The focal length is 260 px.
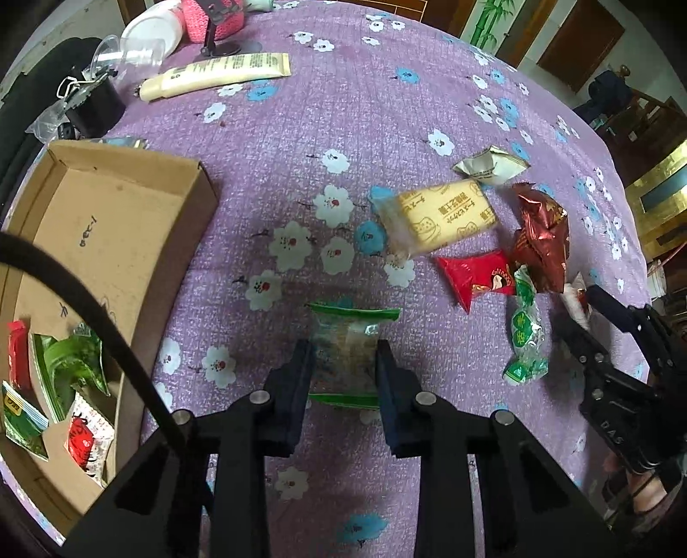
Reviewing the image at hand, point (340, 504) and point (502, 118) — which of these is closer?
point (340, 504)

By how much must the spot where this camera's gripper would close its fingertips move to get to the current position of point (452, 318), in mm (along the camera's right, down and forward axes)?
(63, -15, 7)

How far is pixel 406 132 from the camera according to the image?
0.169m

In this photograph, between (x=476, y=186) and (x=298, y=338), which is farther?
(x=476, y=186)

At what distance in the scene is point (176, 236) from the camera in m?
0.099

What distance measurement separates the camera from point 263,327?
0.123 meters

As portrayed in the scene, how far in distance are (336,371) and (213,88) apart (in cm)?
24.2

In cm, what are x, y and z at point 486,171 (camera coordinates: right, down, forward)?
(9.3, -7.1, 13.9)

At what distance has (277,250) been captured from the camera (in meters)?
0.134

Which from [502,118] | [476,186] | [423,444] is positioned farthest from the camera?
[502,118]

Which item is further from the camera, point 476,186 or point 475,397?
point 476,186

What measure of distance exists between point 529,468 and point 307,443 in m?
0.100

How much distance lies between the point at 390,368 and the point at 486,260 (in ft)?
0.282

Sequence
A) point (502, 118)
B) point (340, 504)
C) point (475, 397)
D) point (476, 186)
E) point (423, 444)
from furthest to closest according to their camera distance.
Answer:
1. point (502, 118)
2. point (476, 186)
3. point (475, 397)
4. point (340, 504)
5. point (423, 444)

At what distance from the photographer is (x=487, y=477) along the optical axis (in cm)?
5.0

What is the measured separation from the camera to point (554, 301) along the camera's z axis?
15.1cm

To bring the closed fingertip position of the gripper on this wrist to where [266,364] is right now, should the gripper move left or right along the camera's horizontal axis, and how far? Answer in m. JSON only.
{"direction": "left", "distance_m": 0.035}

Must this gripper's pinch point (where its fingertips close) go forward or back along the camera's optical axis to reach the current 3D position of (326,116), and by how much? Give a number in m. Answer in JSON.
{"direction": "forward", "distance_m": 0.034}

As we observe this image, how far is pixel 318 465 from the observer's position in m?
0.109

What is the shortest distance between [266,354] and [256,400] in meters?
0.047

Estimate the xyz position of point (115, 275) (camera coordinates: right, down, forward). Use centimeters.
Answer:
(-13.3, -0.4, 11.4)

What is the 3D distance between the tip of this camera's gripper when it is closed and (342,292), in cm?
3.0

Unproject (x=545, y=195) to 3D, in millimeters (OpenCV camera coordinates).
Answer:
(153, -66, 145)

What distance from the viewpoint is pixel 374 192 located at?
15.1cm

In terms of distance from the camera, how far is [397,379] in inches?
3.48

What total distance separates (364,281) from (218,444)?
0.333 ft

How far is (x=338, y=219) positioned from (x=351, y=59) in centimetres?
19.2
